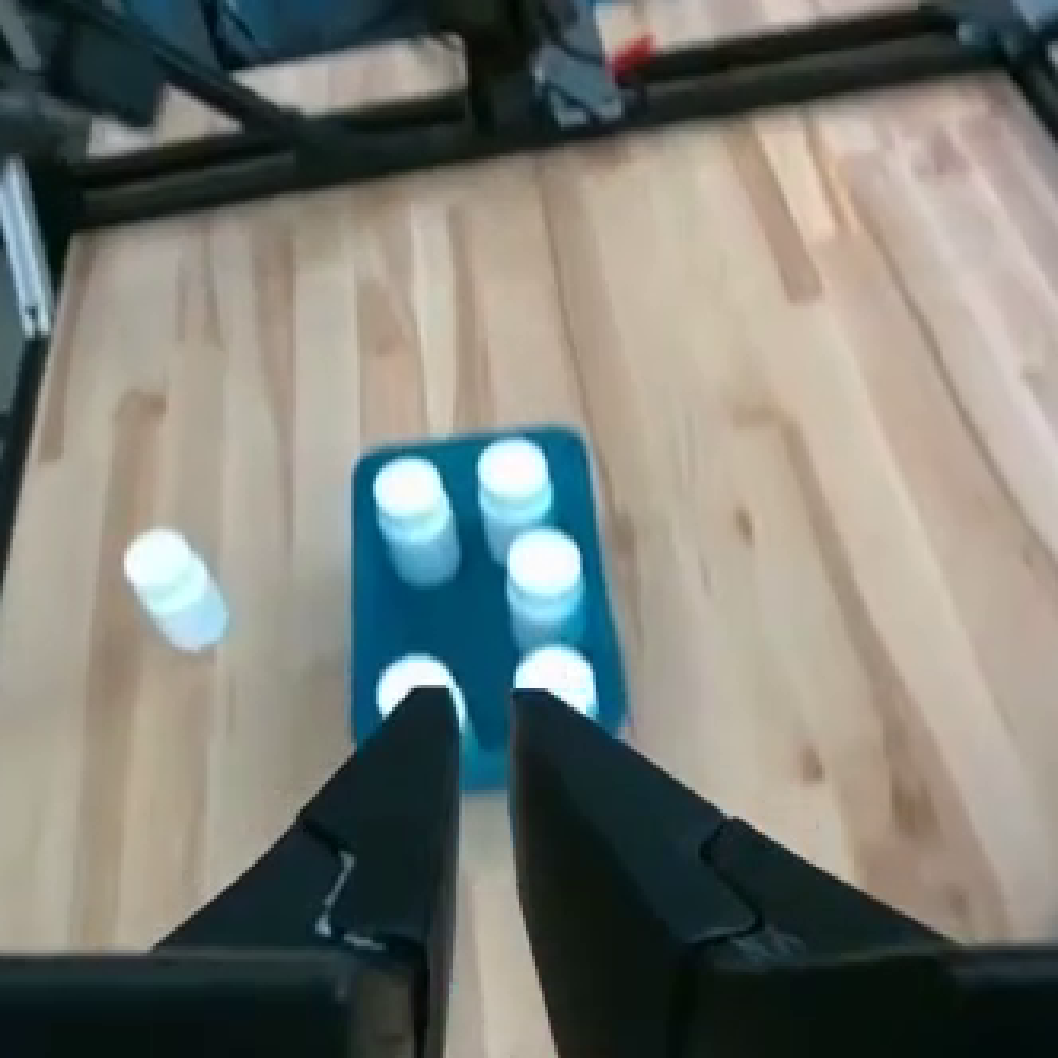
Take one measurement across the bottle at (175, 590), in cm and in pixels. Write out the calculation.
True size ~ 7.4 cm
Edges: (144, 533), (206, 645)
Apparent size = sqrt((206 - 144)**2 + (645 - 533)**2) = 128 px
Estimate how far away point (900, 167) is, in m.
0.71
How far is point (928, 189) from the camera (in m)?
0.70
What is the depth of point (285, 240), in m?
0.78
